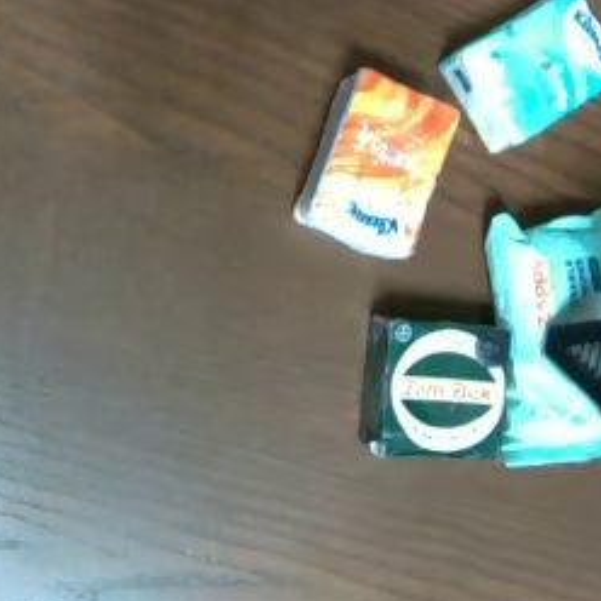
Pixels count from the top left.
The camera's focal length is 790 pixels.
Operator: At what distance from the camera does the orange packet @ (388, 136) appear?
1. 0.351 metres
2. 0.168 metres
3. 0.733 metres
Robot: 1
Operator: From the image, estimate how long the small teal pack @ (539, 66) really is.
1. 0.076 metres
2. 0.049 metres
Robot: 1
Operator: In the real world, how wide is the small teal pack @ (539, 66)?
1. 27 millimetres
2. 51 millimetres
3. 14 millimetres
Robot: 2
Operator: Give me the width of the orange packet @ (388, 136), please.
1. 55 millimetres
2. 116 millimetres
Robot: 1
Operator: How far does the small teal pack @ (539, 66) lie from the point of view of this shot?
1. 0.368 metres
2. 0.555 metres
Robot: 1
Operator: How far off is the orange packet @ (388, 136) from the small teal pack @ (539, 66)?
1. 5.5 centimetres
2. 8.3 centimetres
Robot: 2
